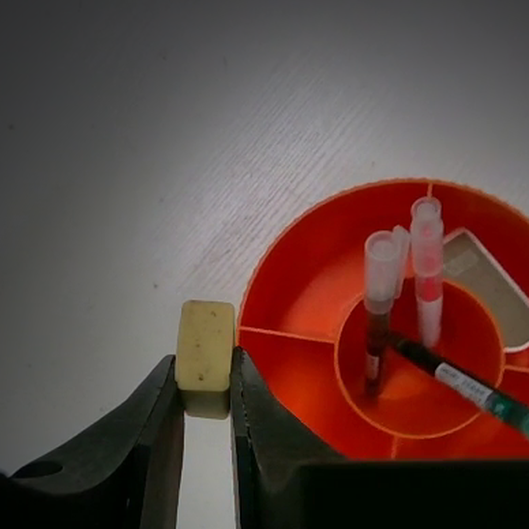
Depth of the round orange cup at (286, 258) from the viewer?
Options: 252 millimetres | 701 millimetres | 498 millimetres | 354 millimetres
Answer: 252 millimetres
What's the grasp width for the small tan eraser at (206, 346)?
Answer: 13 millimetres.
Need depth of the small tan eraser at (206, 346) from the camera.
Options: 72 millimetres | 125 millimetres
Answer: 125 millimetres
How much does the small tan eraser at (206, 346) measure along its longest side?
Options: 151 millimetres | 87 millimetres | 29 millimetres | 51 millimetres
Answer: 29 millimetres
